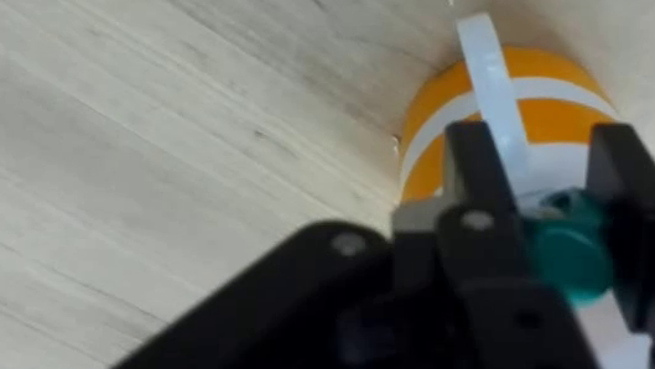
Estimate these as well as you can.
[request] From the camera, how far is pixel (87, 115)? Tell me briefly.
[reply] Approximately 27.7 cm.
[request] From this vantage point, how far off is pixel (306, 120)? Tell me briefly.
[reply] Somewhere near 27.5 cm.
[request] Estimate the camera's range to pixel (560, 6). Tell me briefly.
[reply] Depth: 25.3 cm.
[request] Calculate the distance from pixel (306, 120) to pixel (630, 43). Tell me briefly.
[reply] Somewhere around 9.9 cm.
